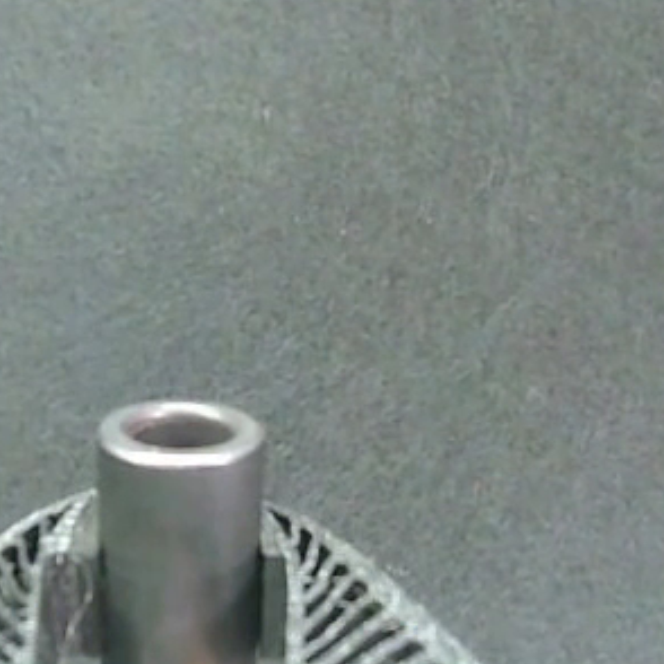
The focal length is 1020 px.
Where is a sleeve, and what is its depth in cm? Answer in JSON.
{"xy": [179, 583], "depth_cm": 11.7}
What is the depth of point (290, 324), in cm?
20.8
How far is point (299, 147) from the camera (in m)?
0.229
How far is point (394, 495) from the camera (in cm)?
19.5
